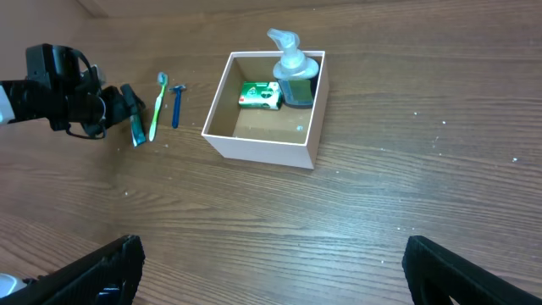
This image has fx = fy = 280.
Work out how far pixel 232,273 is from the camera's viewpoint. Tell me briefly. That's 464 mm.
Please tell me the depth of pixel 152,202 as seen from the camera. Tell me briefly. Approximately 566 mm.
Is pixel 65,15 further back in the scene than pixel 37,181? Yep
